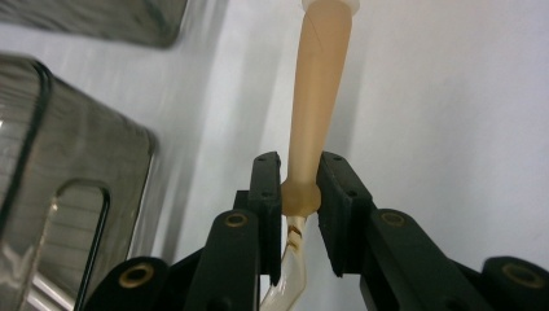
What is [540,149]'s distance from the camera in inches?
5.69

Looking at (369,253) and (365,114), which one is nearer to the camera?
(369,253)

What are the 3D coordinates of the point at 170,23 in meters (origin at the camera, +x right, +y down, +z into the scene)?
(-0.057, -0.072, 0.153)

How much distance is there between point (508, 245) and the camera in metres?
0.14

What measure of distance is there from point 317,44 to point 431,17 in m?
0.12

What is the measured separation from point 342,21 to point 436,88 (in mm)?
96

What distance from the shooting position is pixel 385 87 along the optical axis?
6.08 inches

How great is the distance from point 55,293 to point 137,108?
0.10 metres

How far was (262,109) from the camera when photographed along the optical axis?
0.513ft

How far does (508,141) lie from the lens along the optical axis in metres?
0.15

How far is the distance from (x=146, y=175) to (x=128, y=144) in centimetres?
2.7

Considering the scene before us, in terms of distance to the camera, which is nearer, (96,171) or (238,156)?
(96,171)

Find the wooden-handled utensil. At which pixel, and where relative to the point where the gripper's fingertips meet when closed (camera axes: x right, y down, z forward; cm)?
(319,110), offset (0.4, -2.1, -3.1)

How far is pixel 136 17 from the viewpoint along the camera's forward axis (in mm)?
135

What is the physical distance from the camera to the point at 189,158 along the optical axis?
0.506ft

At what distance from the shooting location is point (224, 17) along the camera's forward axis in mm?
167

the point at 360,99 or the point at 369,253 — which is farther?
the point at 360,99

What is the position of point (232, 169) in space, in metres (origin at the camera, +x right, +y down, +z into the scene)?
(-0.023, 0.007, 0.152)
